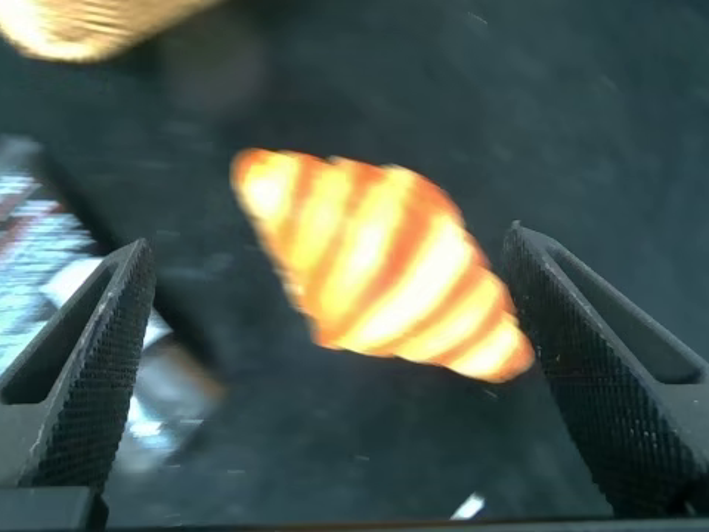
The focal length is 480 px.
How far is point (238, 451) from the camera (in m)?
0.201
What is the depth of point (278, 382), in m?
0.209
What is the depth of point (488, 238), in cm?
24.6
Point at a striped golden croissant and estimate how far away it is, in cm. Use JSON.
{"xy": [395, 288], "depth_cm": 18.1}
